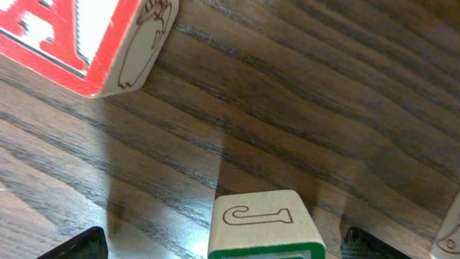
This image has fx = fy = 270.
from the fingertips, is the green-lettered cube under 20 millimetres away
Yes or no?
No

